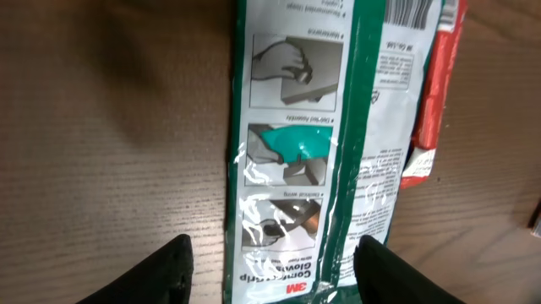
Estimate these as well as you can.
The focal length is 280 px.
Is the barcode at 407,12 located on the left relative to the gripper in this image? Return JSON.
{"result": false}
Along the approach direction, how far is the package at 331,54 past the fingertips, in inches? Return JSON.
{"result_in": 3.6}
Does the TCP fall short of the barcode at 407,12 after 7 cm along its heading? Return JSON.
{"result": true}
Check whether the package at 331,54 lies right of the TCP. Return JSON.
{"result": true}
